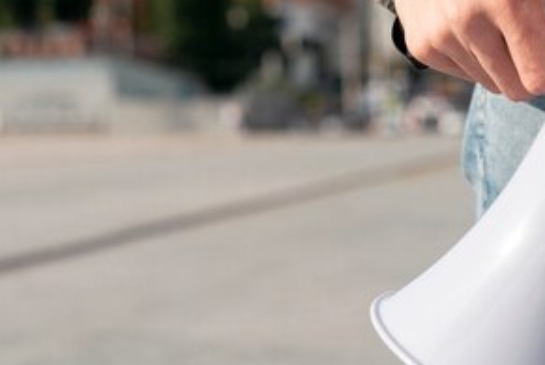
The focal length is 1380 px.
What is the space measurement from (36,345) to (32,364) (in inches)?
11.3

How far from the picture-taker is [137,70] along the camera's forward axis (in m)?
54.8

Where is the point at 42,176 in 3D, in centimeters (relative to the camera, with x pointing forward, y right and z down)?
(1549, -254, -7)

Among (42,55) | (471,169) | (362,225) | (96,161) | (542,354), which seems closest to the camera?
(542,354)

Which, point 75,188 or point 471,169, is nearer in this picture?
point 471,169

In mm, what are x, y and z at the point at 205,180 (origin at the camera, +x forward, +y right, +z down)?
(13389, -647, -19)

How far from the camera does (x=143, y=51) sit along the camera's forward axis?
214 feet

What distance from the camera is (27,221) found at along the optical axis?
29.5 feet

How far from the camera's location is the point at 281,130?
49362mm

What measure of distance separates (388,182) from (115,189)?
261 centimetres

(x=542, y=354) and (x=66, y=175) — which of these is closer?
(x=542, y=354)

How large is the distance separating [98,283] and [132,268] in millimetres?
515

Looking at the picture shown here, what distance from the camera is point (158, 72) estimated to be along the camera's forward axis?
5740 cm

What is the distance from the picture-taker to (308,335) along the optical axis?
4525 mm

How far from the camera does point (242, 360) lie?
13.6ft

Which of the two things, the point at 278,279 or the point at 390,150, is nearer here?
the point at 278,279

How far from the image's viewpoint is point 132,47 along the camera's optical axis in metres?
65.1

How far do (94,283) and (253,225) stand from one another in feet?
8.90

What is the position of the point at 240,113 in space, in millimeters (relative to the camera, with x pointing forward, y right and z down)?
(46318, -1061, -2322)

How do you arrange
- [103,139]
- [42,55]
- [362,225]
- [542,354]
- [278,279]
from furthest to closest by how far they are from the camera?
[42,55], [103,139], [362,225], [278,279], [542,354]

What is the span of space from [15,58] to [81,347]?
50984 mm

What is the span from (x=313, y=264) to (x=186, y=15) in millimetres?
55994

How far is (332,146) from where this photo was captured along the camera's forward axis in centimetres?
2473
